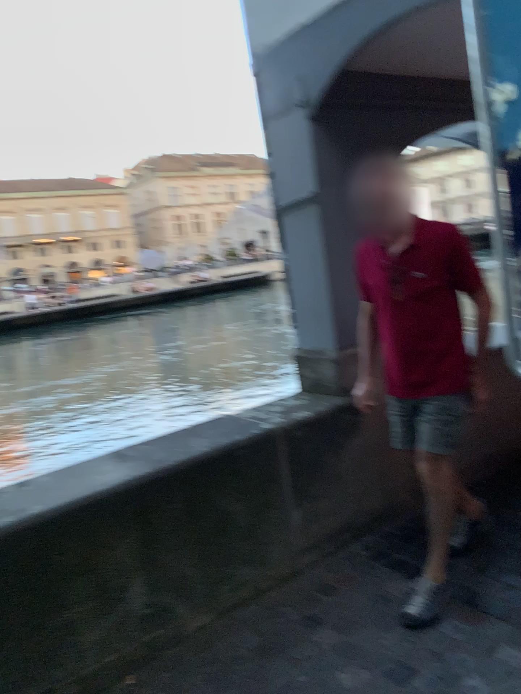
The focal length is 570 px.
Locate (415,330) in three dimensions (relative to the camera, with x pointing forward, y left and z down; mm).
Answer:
(2117, -576, -32)

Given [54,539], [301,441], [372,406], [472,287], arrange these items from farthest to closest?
[372,406] > [301,441] > [472,287] > [54,539]

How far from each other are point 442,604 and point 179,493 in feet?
3.55

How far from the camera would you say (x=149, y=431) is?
258cm

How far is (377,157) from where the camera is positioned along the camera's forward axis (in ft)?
9.49

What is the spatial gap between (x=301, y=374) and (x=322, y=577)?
98 cm

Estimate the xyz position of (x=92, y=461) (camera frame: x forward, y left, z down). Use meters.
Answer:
(2.29, 0.67, 0.49)

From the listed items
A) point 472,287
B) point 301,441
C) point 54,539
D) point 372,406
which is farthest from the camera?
point 372,406

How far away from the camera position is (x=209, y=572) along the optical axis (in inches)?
90.3

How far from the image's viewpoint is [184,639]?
219cm

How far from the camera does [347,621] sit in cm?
217

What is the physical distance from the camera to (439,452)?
7.05 ft

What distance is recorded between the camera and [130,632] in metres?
2.09

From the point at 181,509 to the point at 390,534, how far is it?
43.2 inches

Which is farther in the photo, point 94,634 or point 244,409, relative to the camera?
point 244,409

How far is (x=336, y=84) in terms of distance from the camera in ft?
8.93

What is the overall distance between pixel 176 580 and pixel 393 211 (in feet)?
5.29

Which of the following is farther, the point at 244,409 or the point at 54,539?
the point at 244,409

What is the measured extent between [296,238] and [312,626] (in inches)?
66.7

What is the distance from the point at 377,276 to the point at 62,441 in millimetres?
1538

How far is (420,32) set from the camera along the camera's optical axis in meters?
2.39

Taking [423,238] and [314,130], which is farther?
[314,130]

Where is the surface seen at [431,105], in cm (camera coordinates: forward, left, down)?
(306, -92, -125)
